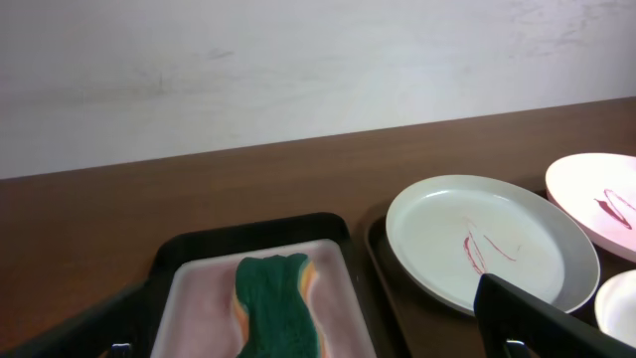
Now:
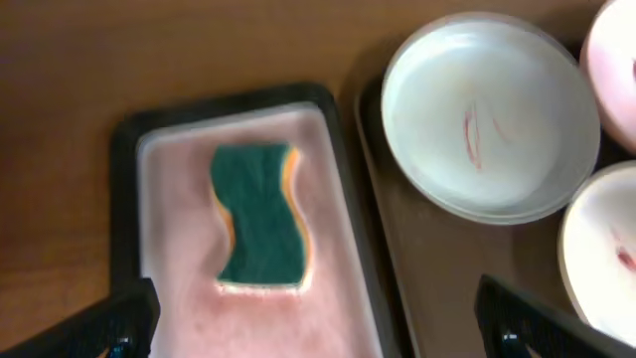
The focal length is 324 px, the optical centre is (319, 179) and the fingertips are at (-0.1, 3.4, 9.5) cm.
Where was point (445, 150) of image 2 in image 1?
[453, 267]
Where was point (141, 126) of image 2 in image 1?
[184, 246]
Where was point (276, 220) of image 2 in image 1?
[292, 319]
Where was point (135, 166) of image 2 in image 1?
[169, 284]
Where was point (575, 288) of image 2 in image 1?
out of view
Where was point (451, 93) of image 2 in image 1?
[448, 224]
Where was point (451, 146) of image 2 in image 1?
[458, 264]
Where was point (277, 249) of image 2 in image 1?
[291, 343]
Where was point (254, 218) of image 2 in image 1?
[271, 313]
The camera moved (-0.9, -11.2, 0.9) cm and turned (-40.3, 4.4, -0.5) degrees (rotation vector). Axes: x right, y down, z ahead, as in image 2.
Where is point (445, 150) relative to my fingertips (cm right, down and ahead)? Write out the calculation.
Same point in image 1: (453, 267)
Lens distortion: small
Corrected for the turn = (453, 267) rotated by (40.3, -4.4, 0.5) degrees = (432, 29)
Parallax in y = 29 − 150 = -121 px
Pixels from centre = 29 − 179 = -150 px
Depth = (focal length × move down − pixels from centre × move ahead) ÷ parallax = (324 × (-11.2) − (-150) × 0.9) ÷ (-121) = (-3628.8 − (-135)) ÷ (-121) = -3493.8 ÷ (-121) = 28.9 cm
Right of the camera = (x − centre x) × depth ÷ focal length = (445 − 319) × 28.9 ÷ 324 = 11.2 cm
Down from the camera = (y − centre y) × depth ÷ focal length = (150 − 179) × 28.9 ÷ 324 = -2.6 cm
Offset = (right, down, depth) − fingertips = (11.2, -2.6, 28.9) − (-0.1, 3.4, 9.5) = (11.3, -6.0, 19.4) cm
Would the fingertips close on that exact spot? no
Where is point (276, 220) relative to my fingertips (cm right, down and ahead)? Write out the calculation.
Same point in image 1: (292, 319)
Lens distortion: small
Corrected for the turn = (292, 319) rotated by (40.3, -4.4, 0.5) degrees = (267, 80)
Parallax in y = 80 − 220 = -140 px
Pixels from centre = 80 − 179 = -99 px
Depth = (focal length × move down − pixels from centre × move ahead) ÷ parallax = (324 × (-11.2) − (-99) × 0.9) ÷ (-140) = (-3628.8 − (-89.1)) ÷ (-140) = -3539.7 ÷ (-140) = 25.3 cm
Right of the camera = (x − centre x) × depth ÷ focal length = (276 − 319) × 25.3 ÷ 324 = -3.4 cm
Down from the camera = (y − centre y) × depth ÷ focal length = (220 − 179) × 25.3 ÷ 324 = 3.2 cm
Offset = (right, down, depth) − fingertips = (-3.4, 3.2, 25.3) − (-0.1, 3.4, 9.5) = (-3.3, -0.2, 15.8) cm
Would the fingertips close on that exact spot? no
